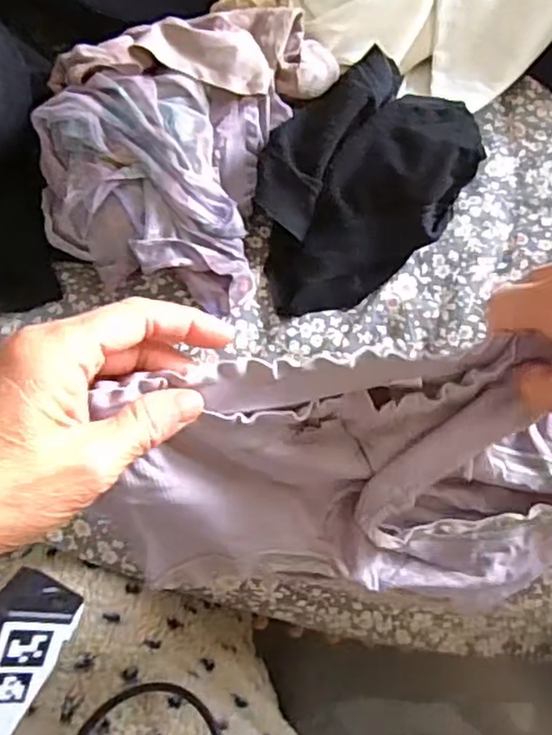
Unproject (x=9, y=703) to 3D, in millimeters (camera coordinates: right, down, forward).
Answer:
(-96, 123, 258)

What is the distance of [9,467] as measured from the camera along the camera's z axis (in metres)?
0.241

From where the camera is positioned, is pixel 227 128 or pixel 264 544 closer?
pixel 264 544

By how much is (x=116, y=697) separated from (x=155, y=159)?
0.318 metres

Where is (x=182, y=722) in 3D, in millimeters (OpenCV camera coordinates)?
(-54, 211, 407)

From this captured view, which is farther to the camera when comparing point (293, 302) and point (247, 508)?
point (293, 302)

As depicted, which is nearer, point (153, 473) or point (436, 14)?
point (153, 473)

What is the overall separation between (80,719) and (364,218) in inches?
13.59

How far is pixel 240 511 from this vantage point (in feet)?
1.089

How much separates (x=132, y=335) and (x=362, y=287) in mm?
201

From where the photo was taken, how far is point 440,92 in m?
0.495

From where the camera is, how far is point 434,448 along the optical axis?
333mm

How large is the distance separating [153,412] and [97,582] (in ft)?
0.683

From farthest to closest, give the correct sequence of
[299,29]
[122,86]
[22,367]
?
[299,29]
[122,86]
[22,367]

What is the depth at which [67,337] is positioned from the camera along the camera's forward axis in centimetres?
25.5

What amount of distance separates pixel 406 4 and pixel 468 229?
0.587 feet

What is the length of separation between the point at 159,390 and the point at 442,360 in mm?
124

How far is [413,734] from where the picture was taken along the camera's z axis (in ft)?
4.930

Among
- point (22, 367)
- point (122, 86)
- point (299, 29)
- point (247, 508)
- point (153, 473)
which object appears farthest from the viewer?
point (299, 29)

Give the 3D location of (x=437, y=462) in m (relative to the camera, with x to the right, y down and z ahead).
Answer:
(0.084, 0.048, 0.335)

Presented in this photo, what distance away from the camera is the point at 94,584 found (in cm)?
43.8

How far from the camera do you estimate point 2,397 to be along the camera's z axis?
0.800 feet

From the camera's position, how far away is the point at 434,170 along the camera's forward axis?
41.5 centimetres
